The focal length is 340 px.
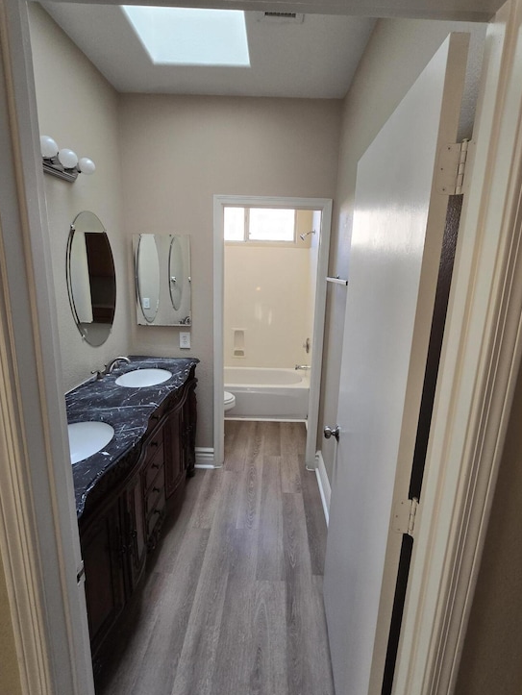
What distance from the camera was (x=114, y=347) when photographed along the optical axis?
98.0 inches

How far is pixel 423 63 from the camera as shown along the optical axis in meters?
1.03

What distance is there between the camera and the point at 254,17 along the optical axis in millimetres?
1536

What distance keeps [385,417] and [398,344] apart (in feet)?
0.65

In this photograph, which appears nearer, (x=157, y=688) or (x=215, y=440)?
(x=157, y=688)

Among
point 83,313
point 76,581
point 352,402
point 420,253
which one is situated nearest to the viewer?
point 420,253

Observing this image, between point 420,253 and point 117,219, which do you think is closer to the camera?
point 420,253

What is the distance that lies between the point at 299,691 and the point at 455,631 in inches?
44.2

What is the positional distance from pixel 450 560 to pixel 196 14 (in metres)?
2.53

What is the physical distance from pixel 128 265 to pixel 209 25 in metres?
1.54

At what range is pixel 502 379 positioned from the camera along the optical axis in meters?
0.52

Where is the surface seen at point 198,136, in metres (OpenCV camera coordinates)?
(-0.43, -1.47, 2.36)

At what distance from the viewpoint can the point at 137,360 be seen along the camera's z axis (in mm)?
2558

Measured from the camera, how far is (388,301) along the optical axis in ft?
2.84

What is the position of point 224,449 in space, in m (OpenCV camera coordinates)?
(-0.32, 0.92, 3.13)

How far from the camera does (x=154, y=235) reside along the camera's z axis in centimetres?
254

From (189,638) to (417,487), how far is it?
4.68 feet

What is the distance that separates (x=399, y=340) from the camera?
30.5 inches

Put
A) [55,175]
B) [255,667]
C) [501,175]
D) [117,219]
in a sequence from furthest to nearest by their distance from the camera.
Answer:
[117,219], [55,175], [255,667], [501,175]

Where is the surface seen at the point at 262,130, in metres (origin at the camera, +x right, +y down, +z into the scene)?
(0.02, -1.51, 2.33)

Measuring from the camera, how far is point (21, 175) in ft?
1.93

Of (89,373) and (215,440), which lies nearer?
(89,373)

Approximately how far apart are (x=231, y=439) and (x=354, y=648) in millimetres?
2376
